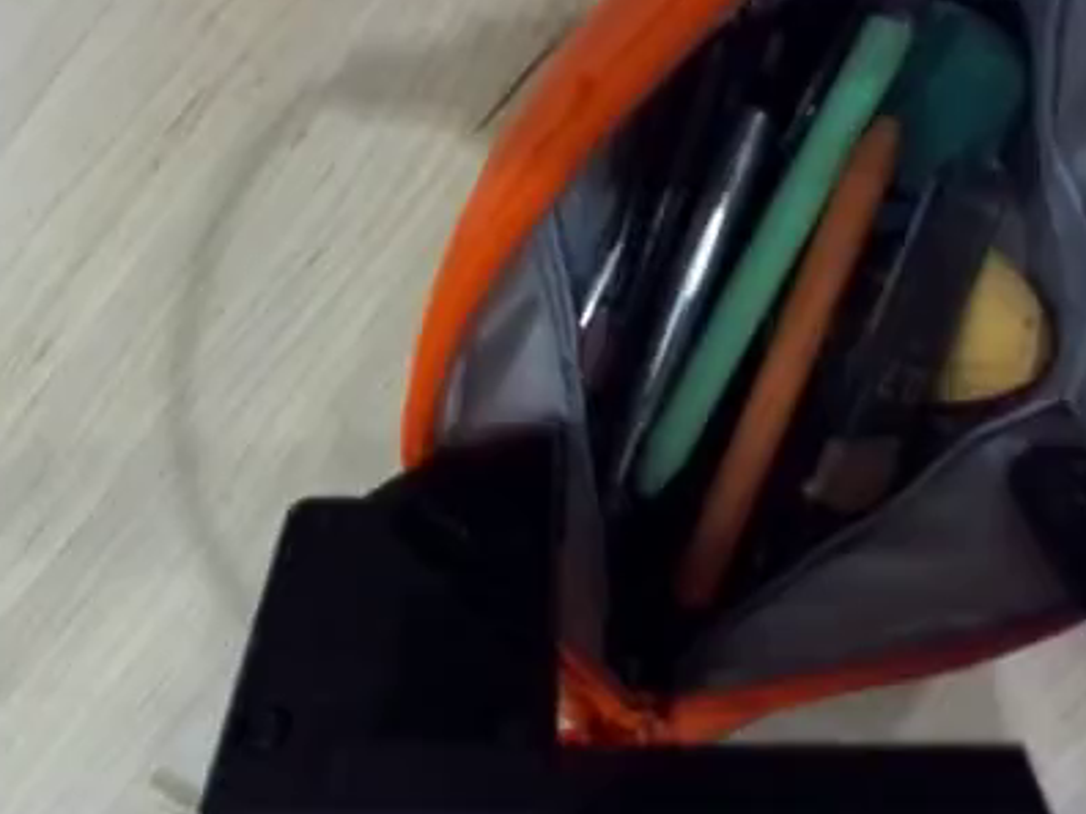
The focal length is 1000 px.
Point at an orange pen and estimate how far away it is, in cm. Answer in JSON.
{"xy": [796, 349], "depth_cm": 21.6}
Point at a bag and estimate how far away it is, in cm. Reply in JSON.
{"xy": [525, 201], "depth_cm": 17.4}
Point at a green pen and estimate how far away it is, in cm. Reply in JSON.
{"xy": [782, 237], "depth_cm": 21.0}
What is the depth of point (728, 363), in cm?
21.8
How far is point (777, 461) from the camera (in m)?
0.225
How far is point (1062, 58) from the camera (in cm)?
20.3
